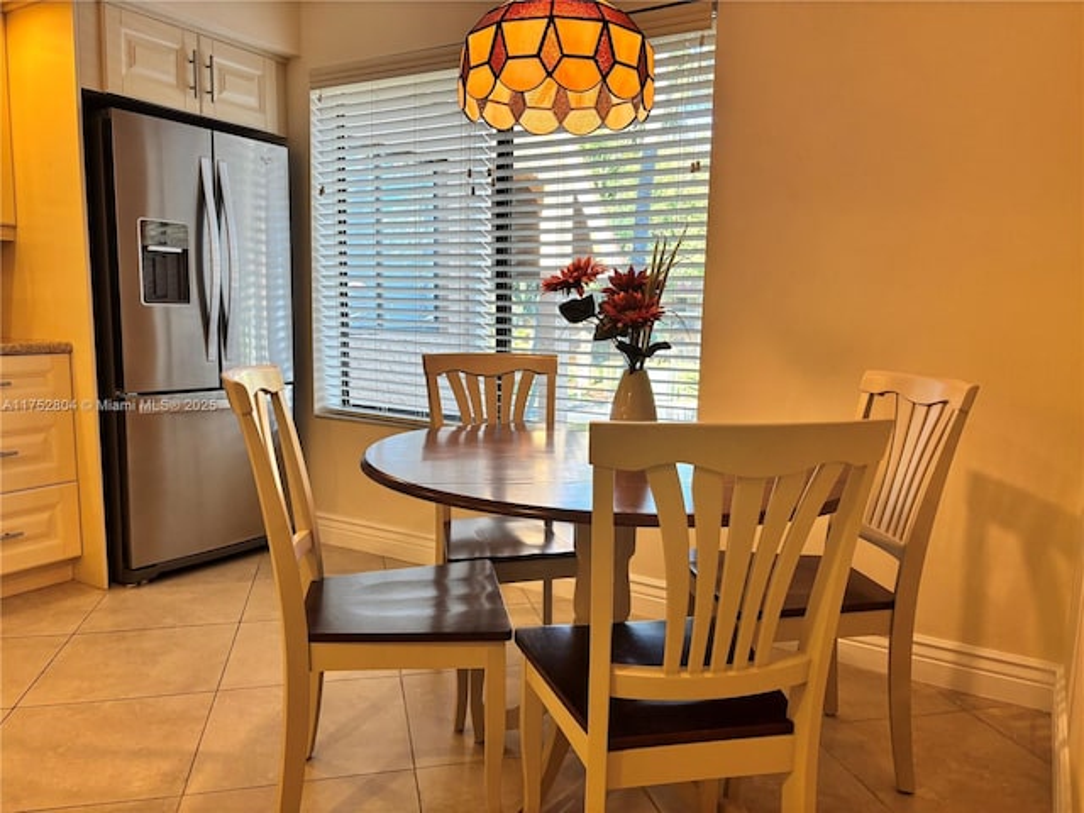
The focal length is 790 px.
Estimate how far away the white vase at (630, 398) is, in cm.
190.9
